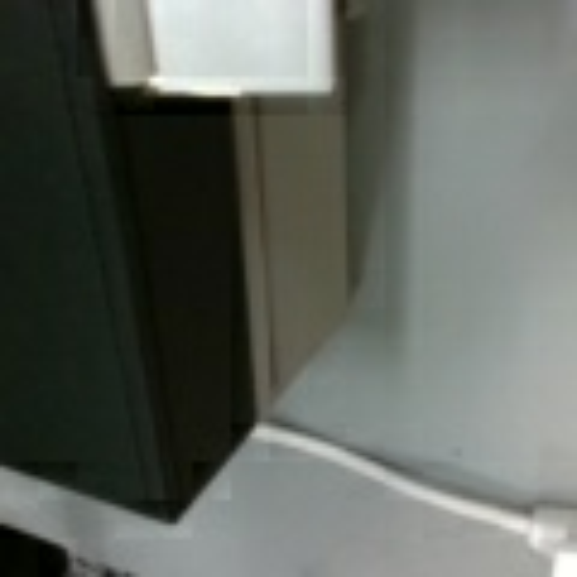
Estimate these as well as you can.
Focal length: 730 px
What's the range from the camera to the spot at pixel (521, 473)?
Roughly 27.0 centimeters from the viewpoint.

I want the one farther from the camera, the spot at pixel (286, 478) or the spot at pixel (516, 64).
The farther one is the spot at pixel (286, 478).

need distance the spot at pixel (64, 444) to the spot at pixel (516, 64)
My estimate is 16.0 centimeters.

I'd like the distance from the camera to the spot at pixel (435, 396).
Estimated at 27.2 centimeters.

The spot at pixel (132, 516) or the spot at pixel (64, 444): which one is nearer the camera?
The spot at pixel (64, 444), by the look of it.

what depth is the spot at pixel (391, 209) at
It's 24.5 centimeters away.

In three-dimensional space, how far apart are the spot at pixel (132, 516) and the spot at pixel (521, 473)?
I'd say 22.0 centimeters.

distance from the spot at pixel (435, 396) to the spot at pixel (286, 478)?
Straight line: 9.4 centimeters.

